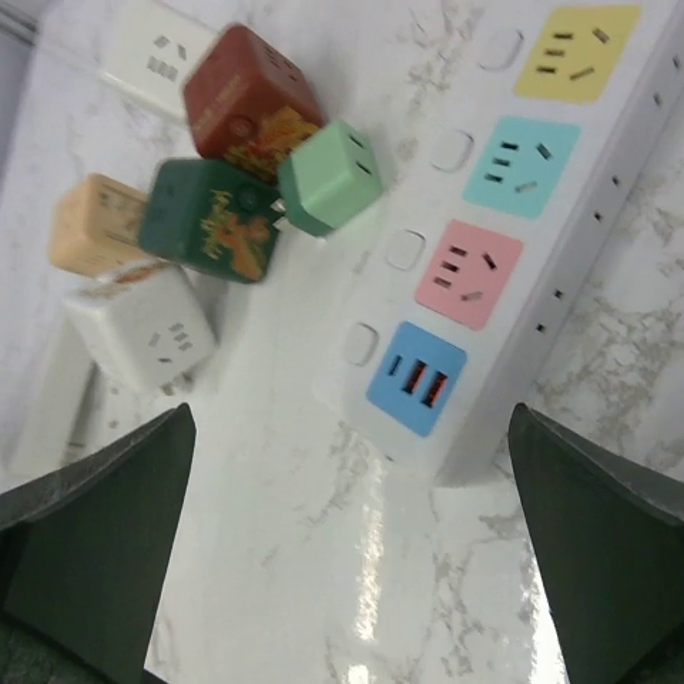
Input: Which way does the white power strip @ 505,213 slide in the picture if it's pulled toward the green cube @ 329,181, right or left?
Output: left
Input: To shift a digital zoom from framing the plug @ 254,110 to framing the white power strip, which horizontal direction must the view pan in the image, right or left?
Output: right
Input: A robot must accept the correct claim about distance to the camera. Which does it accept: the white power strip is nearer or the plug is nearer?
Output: the white power strip is nearer
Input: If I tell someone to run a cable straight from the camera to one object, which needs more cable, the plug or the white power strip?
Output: the plug
